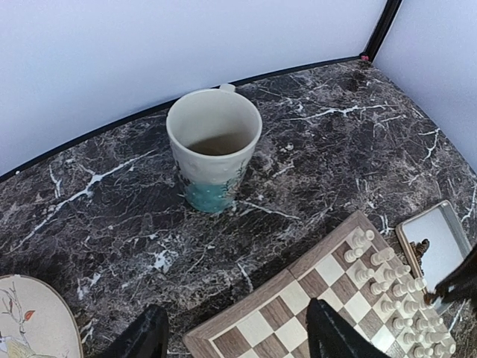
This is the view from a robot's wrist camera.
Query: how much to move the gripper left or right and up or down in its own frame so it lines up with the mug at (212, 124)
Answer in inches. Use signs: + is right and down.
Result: -1.0, -1.0
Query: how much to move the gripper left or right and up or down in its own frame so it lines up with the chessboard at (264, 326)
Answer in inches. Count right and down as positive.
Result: 1.2, 6.2
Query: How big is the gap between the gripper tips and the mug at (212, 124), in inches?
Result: 9.3
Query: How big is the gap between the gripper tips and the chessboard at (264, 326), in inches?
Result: 7.4
